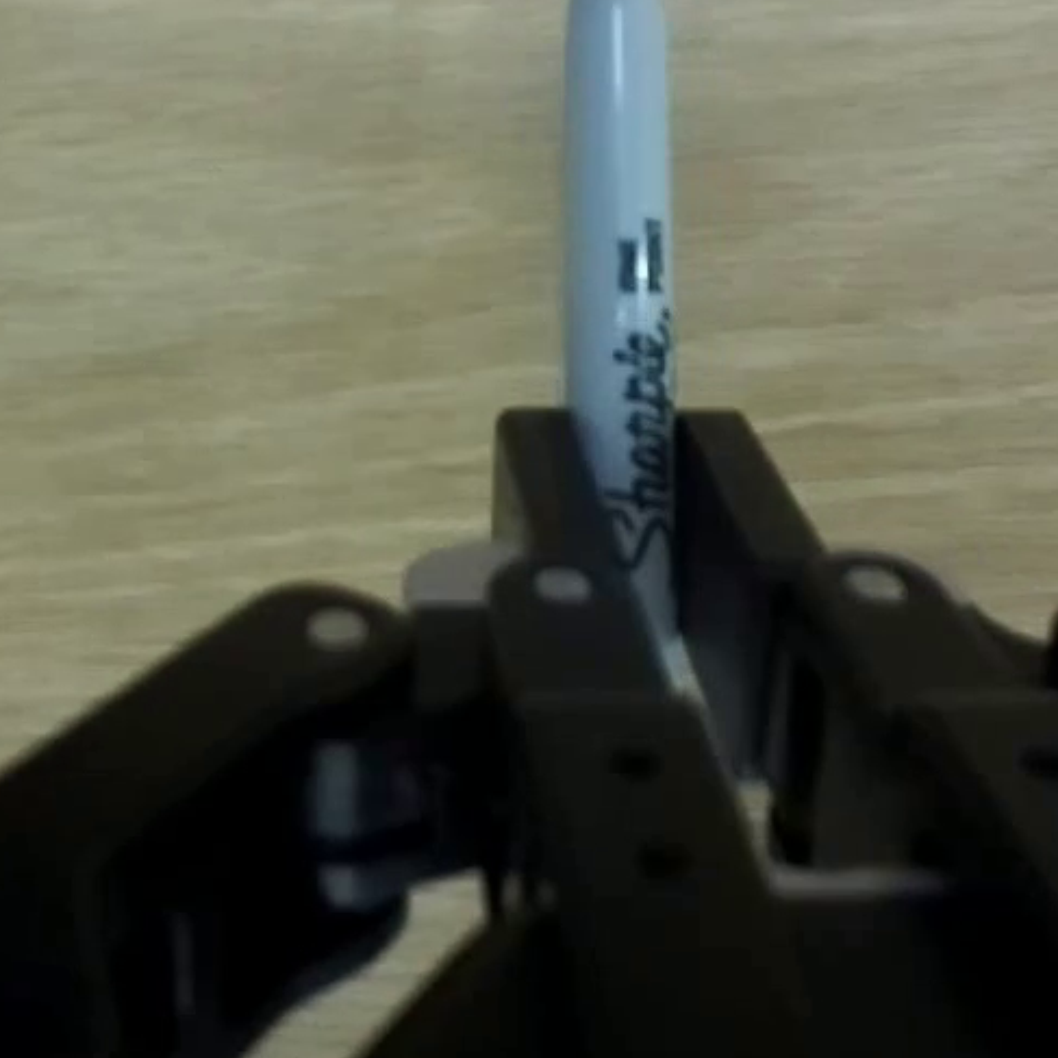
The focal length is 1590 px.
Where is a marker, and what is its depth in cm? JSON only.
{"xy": [613, 166], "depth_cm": 16.9}
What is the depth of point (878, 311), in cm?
19.4
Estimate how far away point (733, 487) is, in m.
0.148
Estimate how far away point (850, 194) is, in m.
0.193
